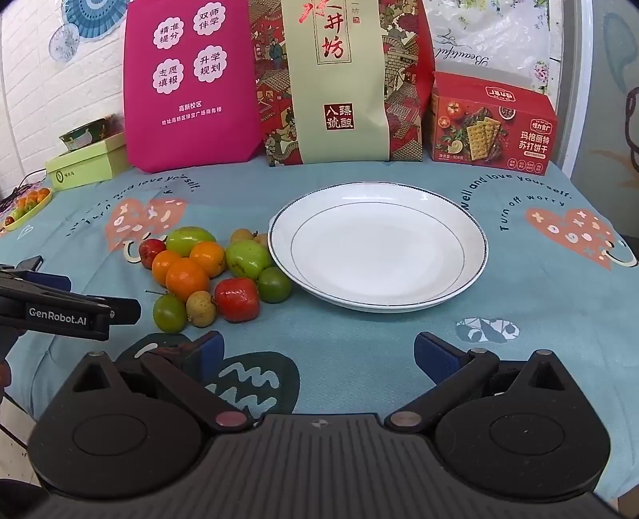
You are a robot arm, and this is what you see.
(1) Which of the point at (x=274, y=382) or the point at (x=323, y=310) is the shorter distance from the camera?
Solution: the point at (x=274, y=382)
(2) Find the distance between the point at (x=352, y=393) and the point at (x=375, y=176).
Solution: Roughly 0.314 m in a straight line.
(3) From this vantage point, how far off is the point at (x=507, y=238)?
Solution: Close to 0.285 m.
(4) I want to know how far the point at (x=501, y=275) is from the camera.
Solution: The point at (x=501, y=275) sits about 0.241 m away.
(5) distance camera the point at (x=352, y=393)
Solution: Depth: 0.163 m.
